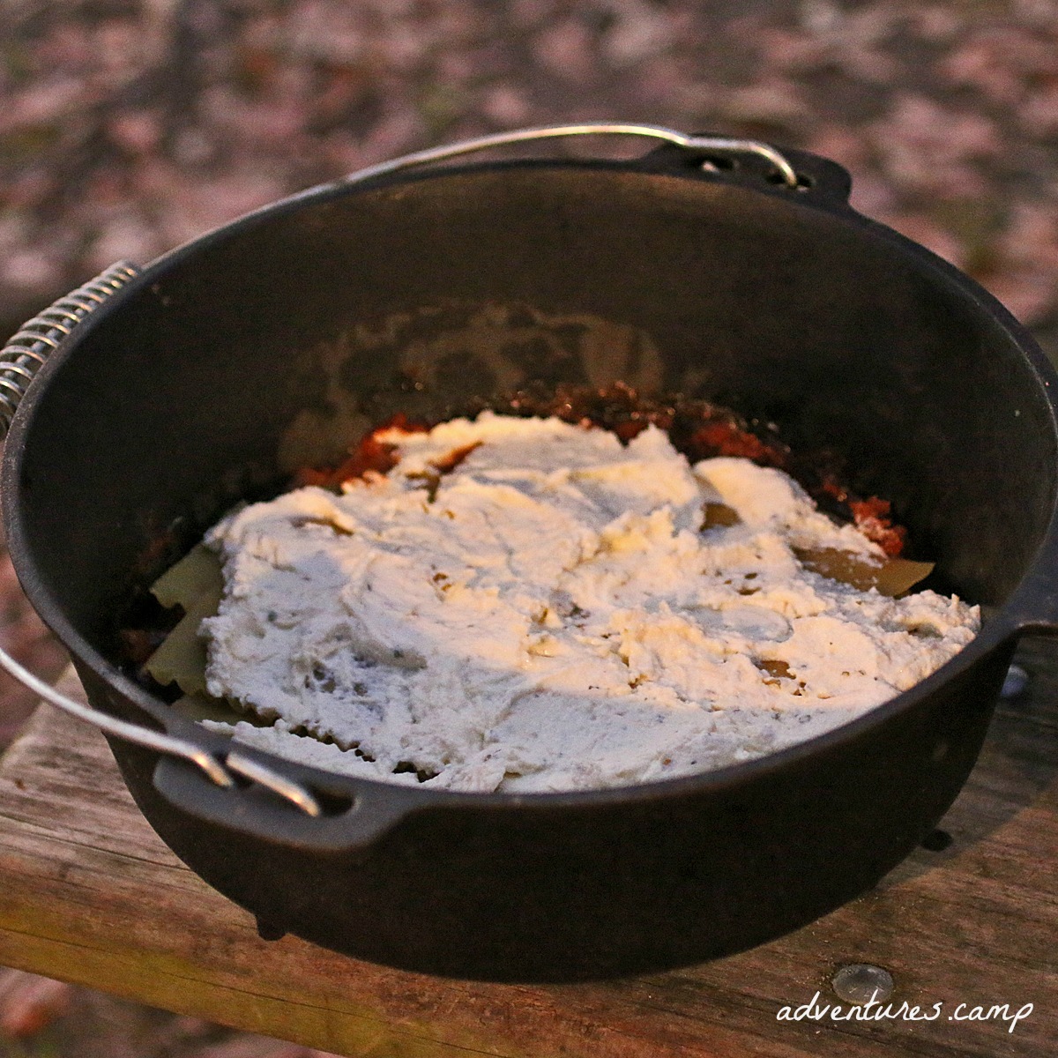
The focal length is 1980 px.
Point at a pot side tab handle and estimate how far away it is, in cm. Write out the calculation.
Pixel: (273, 800)
Edge pixels: (152, 779), (414, 809)
Apparent span = √((414 - 152)² + (809 - 779)²) = 264 px
Actual span ≈ 7.0 cm
Depth = focal length · actual span / apparent span = 1980 · 7.0 / 264 = 52.5 cm
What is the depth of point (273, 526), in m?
0.738
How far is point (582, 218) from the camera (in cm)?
77.1
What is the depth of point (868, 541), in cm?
73.2
